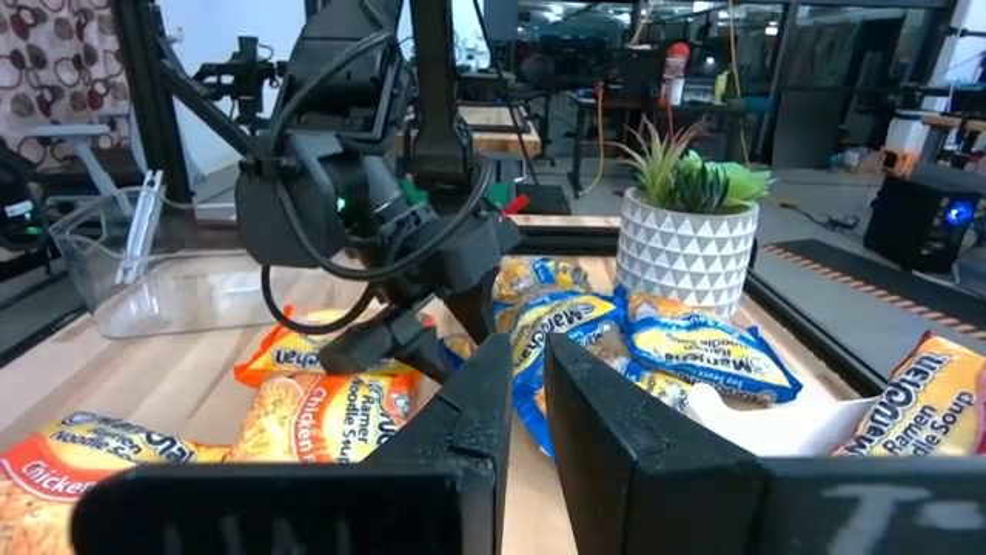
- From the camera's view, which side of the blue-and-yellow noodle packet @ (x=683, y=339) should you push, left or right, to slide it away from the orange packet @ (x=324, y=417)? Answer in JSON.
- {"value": "left"}
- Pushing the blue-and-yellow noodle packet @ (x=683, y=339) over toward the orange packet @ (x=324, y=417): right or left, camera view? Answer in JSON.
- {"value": "left"}
